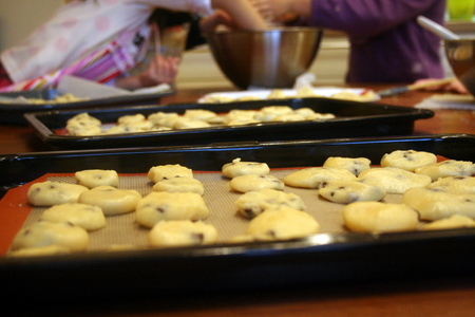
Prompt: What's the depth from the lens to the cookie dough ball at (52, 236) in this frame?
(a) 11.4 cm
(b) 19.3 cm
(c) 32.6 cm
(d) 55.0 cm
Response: d

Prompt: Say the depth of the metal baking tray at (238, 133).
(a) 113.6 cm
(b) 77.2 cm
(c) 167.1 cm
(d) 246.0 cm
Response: b

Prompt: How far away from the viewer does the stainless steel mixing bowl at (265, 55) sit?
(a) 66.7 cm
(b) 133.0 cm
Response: b

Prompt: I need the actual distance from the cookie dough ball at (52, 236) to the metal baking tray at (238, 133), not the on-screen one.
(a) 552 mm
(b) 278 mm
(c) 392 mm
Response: b

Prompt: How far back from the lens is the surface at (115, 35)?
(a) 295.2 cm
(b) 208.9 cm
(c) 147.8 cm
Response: c

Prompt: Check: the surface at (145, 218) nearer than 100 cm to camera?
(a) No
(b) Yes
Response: b

